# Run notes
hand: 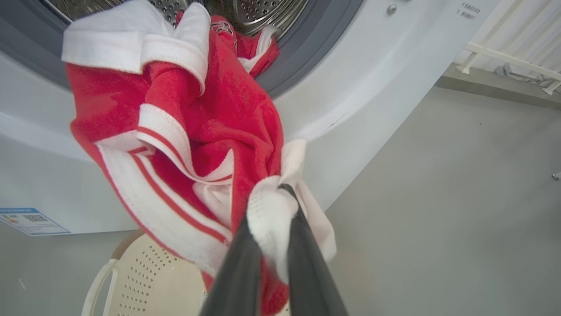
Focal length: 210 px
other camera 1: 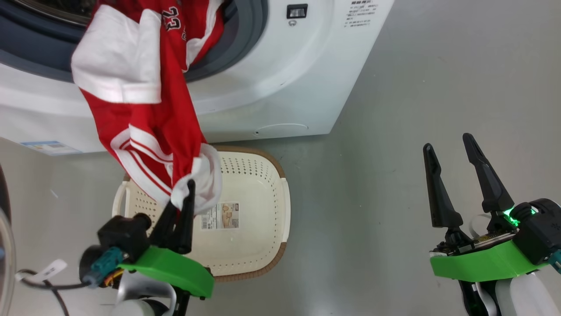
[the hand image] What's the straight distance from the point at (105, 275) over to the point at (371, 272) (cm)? From the point at (105, 275) to the point at (371, 272) it is 49.7 cm.
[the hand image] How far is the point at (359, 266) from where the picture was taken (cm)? Relative to the camera, the point at (359, 266) sits at a depth of 48.7 cm.
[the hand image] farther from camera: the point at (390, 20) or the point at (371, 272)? Between the point at (371, 272) and the point at (390, 20), the one that lies farther from the camera is the point at (371, 272).
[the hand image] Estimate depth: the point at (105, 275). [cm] From where the picture was taken, the point at (105, 275) is about 26.9 cm away.
